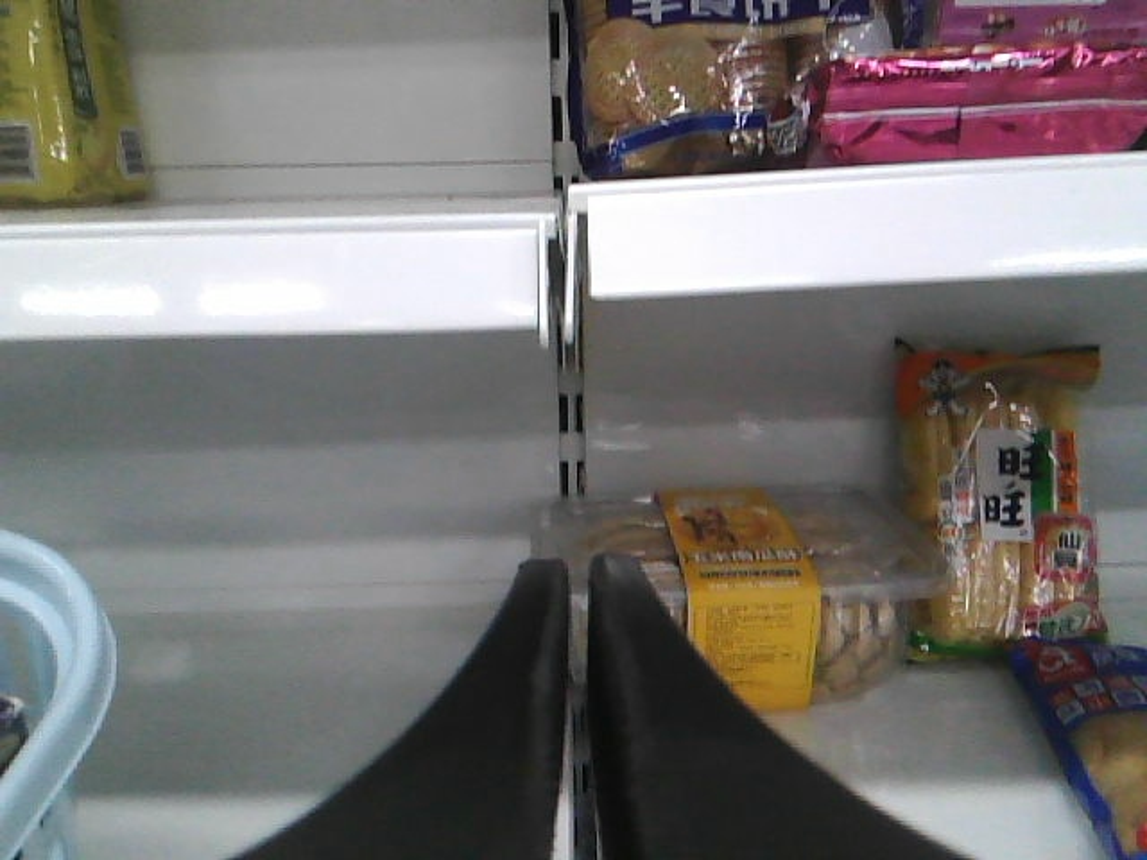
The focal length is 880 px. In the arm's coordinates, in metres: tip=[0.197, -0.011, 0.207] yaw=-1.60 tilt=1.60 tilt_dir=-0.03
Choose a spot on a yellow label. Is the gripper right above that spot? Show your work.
Yellow label: at (750, 574)
Going straight down, the gripper lands: below the picture
Error right in the picture ≈ 0.094 m
Error up in the picture ≈ 0.336 m
Picture right, in the arm's axes = (cos(yaw), sin(yaw)) = (cos(-1.60), sin(-1.60)) = (-0.029, -1.000)
Picture up, in the arm's axes = (-sin(yaw), cos(yaw)) = (1.000, -0.029)
Move = error right × picture right + error up × picture up = 0.094 × (-0.029, -1.000) + 0.336 × (1.000, -0.029) = (0.333, -0.104) m
Target = tip + move = (0.197, -0.011) + (0.333, -0.104) = (0.530, -0.115) m
Length of the move = √(0.333² + (-0.104)²) = 0.349 m
Lined up (within 0.02 m)? 0.349 ≥ 0.02, so no
